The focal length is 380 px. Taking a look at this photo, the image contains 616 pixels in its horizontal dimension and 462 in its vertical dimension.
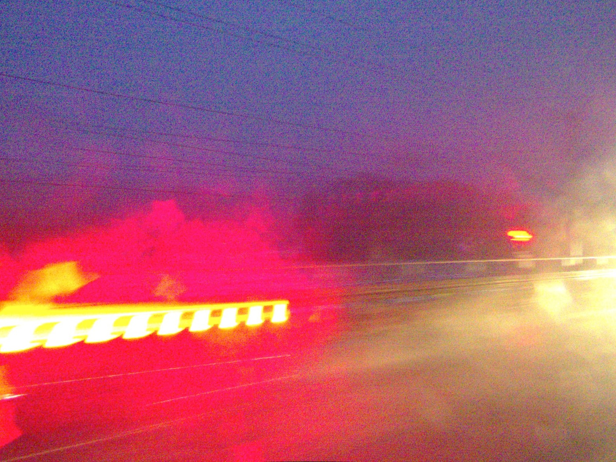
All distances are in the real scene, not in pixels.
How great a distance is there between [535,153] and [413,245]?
2552 inches

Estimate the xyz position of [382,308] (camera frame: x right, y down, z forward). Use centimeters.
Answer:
(156, 156, 792)

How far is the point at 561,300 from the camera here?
9.82 m

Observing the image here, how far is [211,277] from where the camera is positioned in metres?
2.26

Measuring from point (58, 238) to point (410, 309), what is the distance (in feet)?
24.1

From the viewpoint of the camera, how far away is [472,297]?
9695 mm

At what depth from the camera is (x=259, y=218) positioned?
8.60 ft

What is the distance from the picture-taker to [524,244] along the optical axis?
1261 centimetres

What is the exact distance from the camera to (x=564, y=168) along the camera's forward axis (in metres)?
14.5

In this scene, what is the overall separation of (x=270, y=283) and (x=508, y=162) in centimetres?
1655

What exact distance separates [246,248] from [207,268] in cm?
32

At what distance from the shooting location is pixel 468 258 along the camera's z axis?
10.7m

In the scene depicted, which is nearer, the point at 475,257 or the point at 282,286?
the point at 282,286

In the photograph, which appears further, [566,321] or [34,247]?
[566,321]

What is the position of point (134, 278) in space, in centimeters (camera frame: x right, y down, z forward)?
(-119, 31, 261)

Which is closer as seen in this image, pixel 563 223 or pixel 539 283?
pixel 539 283

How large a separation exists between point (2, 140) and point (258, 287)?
60.2 inches

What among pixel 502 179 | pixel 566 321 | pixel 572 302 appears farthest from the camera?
pixel 502 179

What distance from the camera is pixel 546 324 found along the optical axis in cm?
680

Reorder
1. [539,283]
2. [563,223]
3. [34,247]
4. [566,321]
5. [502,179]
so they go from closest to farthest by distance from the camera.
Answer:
1. [34,247]
2. [566,321]
3. [539,283]
4. [563,223]
5. [502,179]

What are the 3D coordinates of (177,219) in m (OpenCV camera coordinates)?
(-0.83, -0.07, 2.41)

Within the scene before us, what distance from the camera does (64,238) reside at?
1.86m

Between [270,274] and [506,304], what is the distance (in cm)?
803
